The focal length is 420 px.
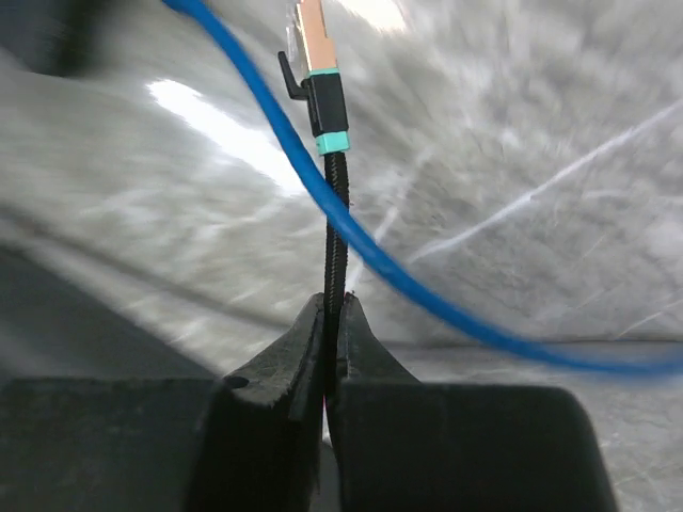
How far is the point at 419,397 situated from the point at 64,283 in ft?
0.758

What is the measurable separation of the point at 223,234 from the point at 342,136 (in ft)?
0.321

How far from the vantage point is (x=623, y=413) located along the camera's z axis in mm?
193

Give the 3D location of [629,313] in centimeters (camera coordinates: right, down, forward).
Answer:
(12.1, 2.6, 18.0)

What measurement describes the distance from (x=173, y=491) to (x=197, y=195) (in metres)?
0.174

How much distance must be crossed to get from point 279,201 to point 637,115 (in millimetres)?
146

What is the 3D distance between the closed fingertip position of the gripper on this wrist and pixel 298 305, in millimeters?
53

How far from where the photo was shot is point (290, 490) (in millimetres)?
66

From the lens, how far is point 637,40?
0.494 ft

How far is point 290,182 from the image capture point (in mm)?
181

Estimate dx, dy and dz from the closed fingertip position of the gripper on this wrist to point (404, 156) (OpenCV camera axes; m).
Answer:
(0.028, -0.059, 0.023)

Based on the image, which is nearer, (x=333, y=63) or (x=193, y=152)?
(x=333, y=63)

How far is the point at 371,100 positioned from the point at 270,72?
4.3cm

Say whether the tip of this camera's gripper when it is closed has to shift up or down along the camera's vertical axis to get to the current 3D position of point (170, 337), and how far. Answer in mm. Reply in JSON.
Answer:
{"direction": "down", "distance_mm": 24}

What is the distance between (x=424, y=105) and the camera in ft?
0.544

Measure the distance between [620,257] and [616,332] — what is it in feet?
0.113

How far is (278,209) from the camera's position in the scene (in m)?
0.186

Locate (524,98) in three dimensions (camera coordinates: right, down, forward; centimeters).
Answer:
(6.7, -6.0, 16.1)

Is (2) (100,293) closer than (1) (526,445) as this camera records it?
No

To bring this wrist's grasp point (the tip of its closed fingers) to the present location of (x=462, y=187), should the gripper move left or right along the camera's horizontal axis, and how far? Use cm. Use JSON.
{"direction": "right", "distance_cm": 5.2}

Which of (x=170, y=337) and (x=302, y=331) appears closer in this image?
(x=302, y=331)

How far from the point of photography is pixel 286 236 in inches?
7.43

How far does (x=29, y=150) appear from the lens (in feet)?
0.630

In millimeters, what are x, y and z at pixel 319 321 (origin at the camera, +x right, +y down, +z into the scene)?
(-8, 18, 115)

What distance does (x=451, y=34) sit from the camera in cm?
15.8

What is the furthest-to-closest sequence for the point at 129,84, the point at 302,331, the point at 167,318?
the point at 167,318, the point at 129,84, the point at 302,331

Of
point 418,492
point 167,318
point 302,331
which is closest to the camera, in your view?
point 418,492
